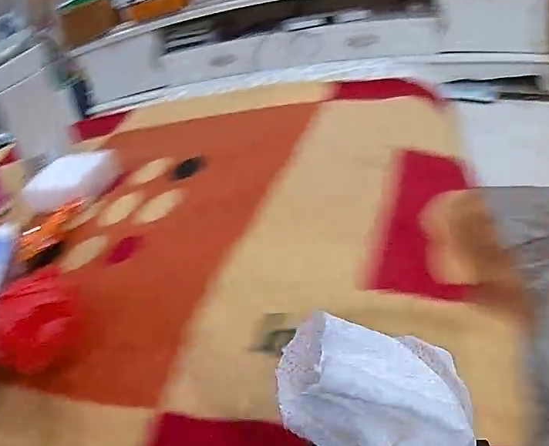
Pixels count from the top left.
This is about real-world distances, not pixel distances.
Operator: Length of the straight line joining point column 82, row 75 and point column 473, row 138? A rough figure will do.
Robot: about 1.73 m
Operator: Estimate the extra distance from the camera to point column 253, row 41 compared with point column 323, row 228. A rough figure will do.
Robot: about 1.49 m
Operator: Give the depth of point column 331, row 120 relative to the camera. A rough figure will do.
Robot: about 0.41 m
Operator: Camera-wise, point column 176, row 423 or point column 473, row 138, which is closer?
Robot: point column 176, row 423
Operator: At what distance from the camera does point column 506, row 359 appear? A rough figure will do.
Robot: about 0.19 m
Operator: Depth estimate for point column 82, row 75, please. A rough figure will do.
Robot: about 2.07 m
